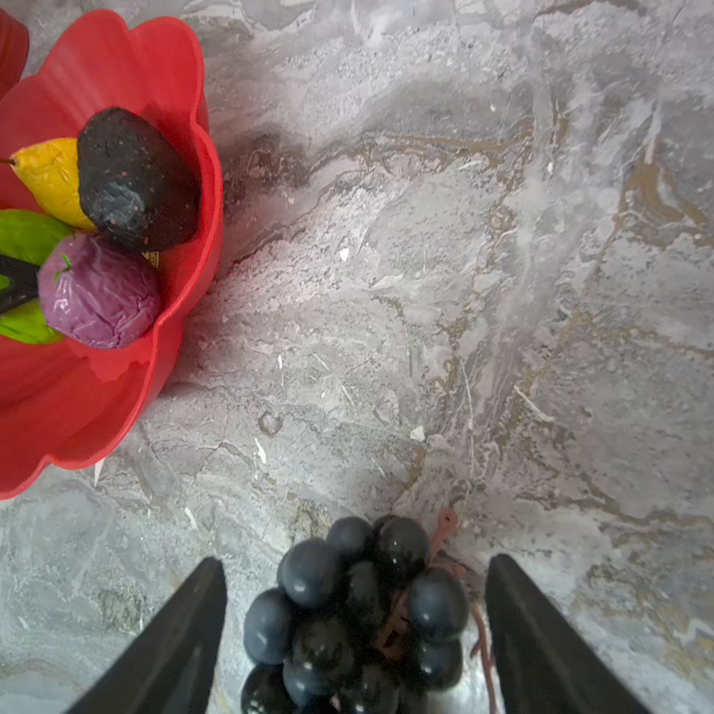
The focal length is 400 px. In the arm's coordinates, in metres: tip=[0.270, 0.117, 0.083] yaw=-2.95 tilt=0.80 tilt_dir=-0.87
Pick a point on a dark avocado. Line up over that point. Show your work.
Dark avocado: pixel (139, 187)
Spot straight below the gripper: (404, 539)
Offset right in the image ≈ -0.122 m
Offset up in the image ≈ 0.143 m
Image right, in the arm's axes = (cos(yaw), sin(yaw)) = (cos(-2.95), sin(-2.95)) = (-0.982, -0.190)
Image up, in the arm's axes = (-sin(yaw), cos(yaw)) = (0.190, -0.982)
Move = offset right × image right + offset up × image up = -0.122 × (-0.982, -0.190) + 0.143 × (0.190, -0.982) = (0.147, -0.117) m
New position = tip + move = (0.270, 0.117) + (0.147, -0.117) = (0.417, 0.000) m
Length of the move = √(0.147² + (-0.117)²) = 0.188 m
Lined up to begin with (within 0.02 m)? 0.188 ≥ 0.02, so no
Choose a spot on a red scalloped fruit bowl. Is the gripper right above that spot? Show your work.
Red scalloped fruit bowl: pixel (40, 405)
Spot straight below the gripper: (404, 539)
Offset right in the image ≈ -0.231 m
Offset up in the image ≈ 0.051 m
Image right, in the arm's axes = (cos(yaw), sin(yaw)) = (cos(-2.95), sin(-2.95)) = (-0.982, -0.190)
Image up, in the arm's axes = (-sin(yaw), cos(yaw)) = (0.190, -0.982)
Move = offset right × image right + offset up × image up = -0.231 × (-0.982, -0.190) + 0.051 × (0.190, -0.982) = (0.237, -0.006) m
New position = tip + move = (0.270, 0.117) + (0.237, -0.006) = (0.507, 0.111) m
Length of the move = √(0.237² + (-0.006)²) = 0.237 m
Lined up (within 0.02 m)? 0.237 ≥ 0.02, so no
